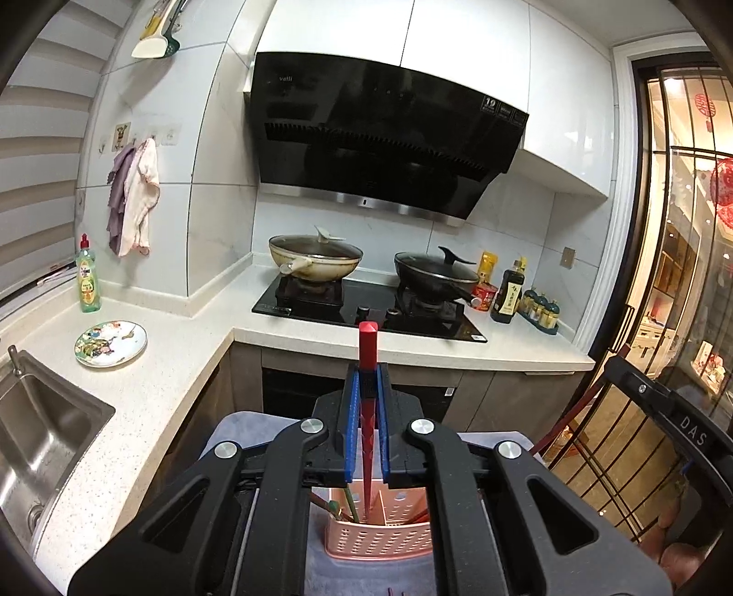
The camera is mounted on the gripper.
> Find the depth of the spot at (265, 378). Report lengths in inches. Just the number.
30.2
> Depth of the pink perforated utensil holder at (380, 537) from the viewer? Report lengths in inches. Just the number.
9.3
> Need to know the nearer one: the spot at (365, 301) or the white counter at (183, 349).
white counter at (183, 349)
> Report the point-to-point distance between the white counter at (183, 349) and the spot at (365, 301). Report lengths in inches. Just the number.
25.3
